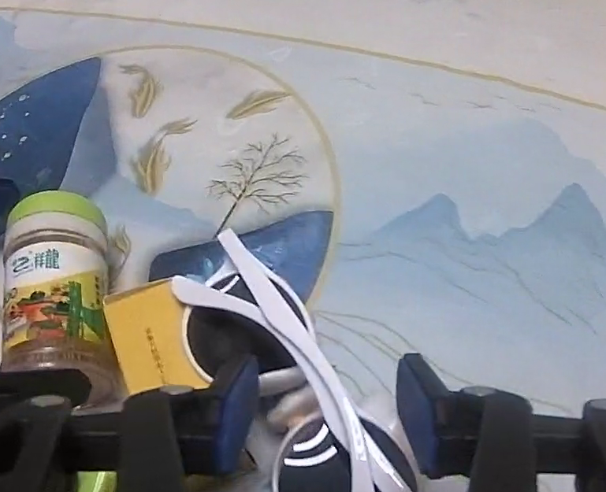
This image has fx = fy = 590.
Q1. What's the range from the camera to the spot at pixel (447, 292)?
A1. It's about 24 centimetres away.

Q2. Depth to the spot at pixel (135, 362), please.
A2. I'd say 20 centimetres.

Q3. What's the range from the camera to the spot at pixel (84, 319)?
A3. It's about 21 centimetres away.

